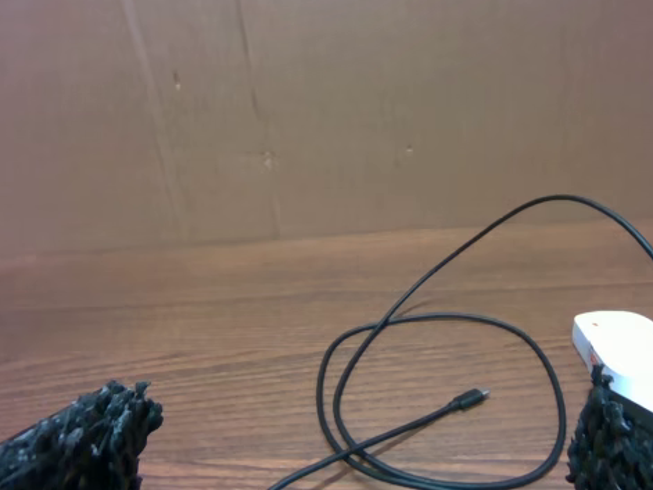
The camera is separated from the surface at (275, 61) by 56.9 centimeters.
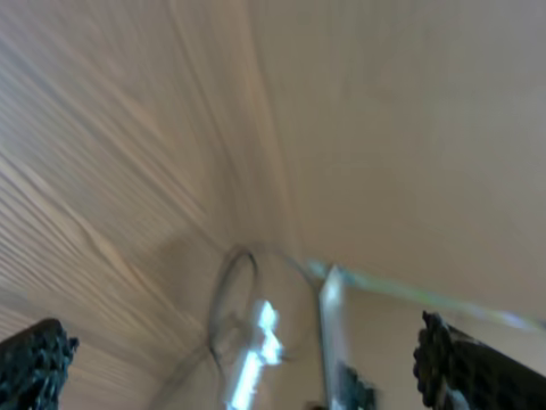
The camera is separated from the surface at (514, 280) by 90.3 centimeters.
